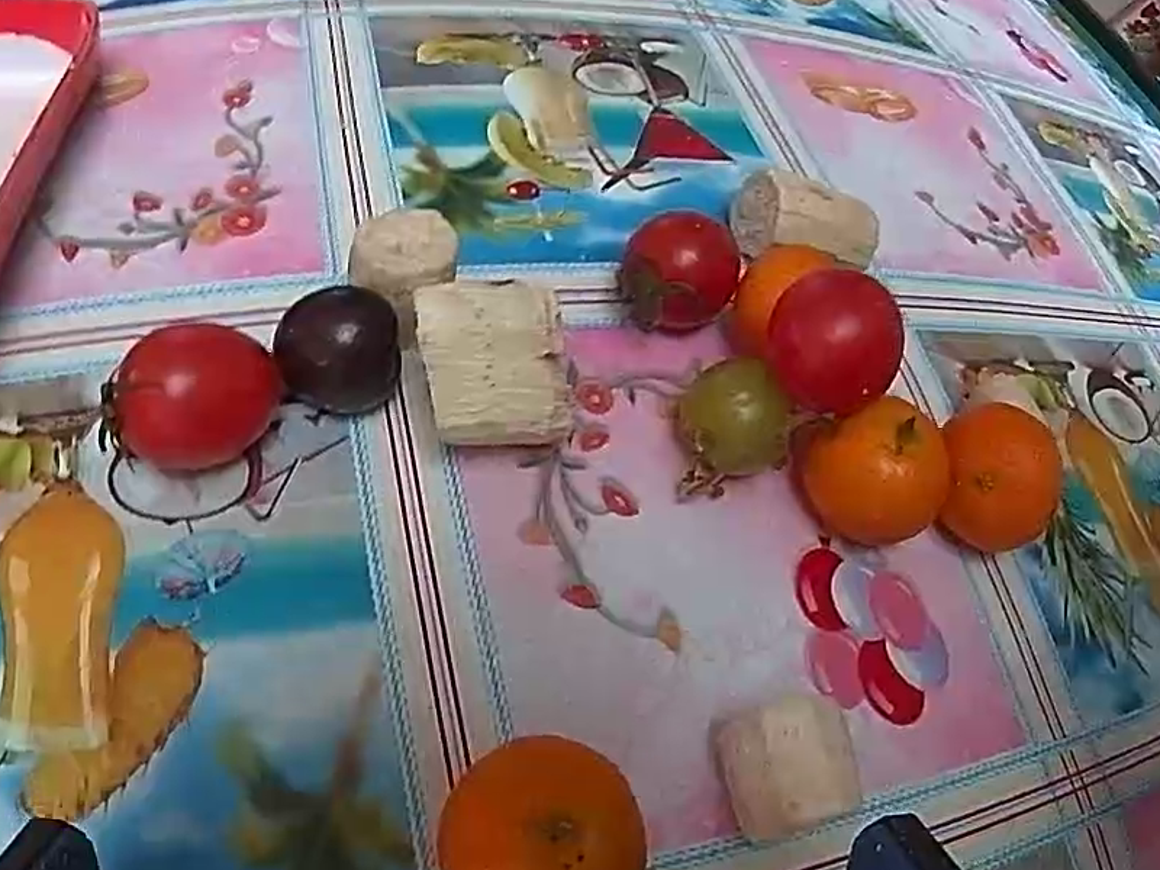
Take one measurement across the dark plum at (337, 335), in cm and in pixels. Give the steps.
Physical span: about 2.8 cm
Edges: (337, 284), (337, 418)
Span in the image = 418 - 284 = 134 px
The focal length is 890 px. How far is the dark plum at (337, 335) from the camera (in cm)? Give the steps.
Depth = focal length * physical span / span in the image = 890 * 2.8 / 134 = 18.6 cm
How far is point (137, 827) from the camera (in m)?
0.153
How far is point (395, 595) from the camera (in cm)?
18.0
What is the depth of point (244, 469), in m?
0.188
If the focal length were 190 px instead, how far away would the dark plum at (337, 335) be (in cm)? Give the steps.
Depth = focal length * physical span / span in the image = 190 * 2.8 / 134 = 4.0 cm
